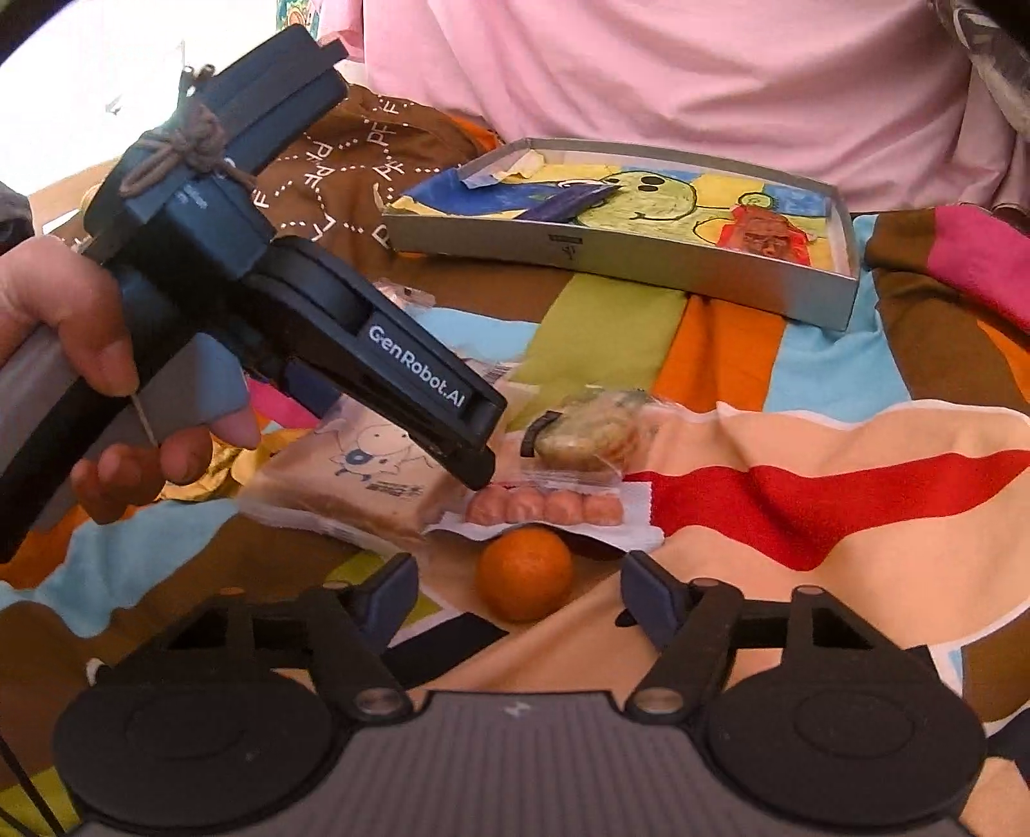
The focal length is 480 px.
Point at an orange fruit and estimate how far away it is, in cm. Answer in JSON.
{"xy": [523, 573], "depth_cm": 15.5}
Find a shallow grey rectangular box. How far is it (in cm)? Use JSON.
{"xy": [799, 291], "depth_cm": 22.6}
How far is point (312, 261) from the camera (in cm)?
10.7
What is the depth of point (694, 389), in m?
0.233
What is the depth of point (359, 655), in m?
0.066
